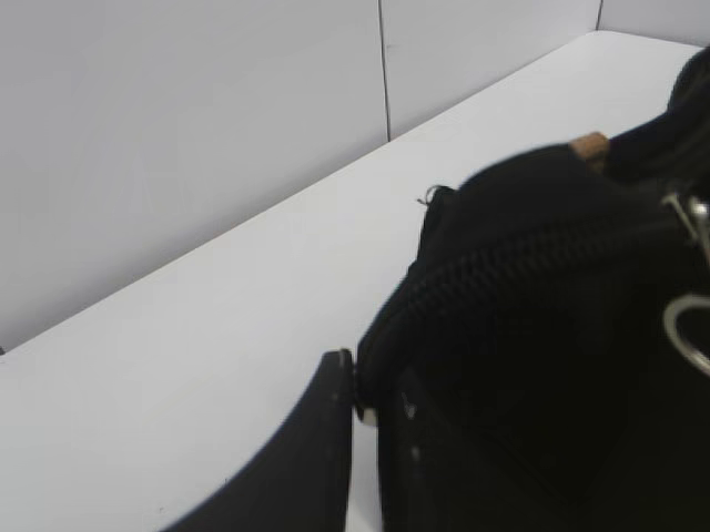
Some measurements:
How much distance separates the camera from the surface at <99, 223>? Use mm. 404
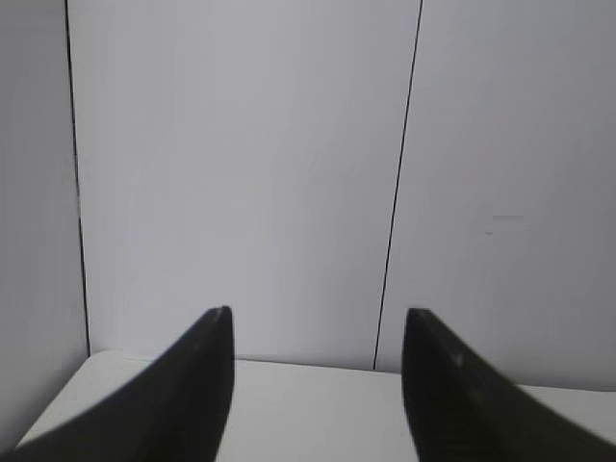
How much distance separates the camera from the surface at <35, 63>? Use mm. 496
